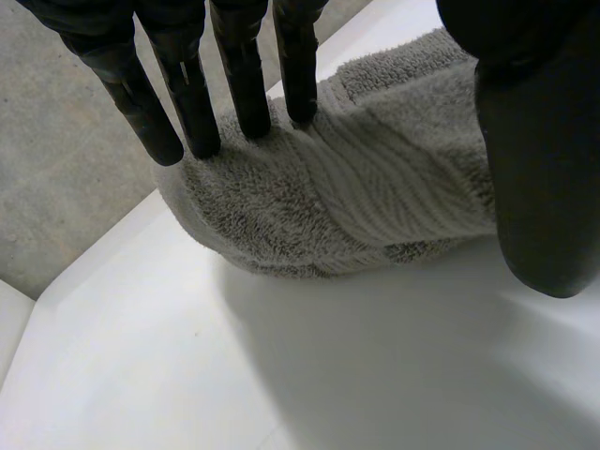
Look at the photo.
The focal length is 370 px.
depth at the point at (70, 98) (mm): 531
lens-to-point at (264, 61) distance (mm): 641
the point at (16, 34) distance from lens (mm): 486
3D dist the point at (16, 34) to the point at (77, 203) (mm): 238
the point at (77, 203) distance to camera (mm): 571
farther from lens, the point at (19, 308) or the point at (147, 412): point at (19, 308)
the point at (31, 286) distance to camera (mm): 570
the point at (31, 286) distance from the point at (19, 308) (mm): 60
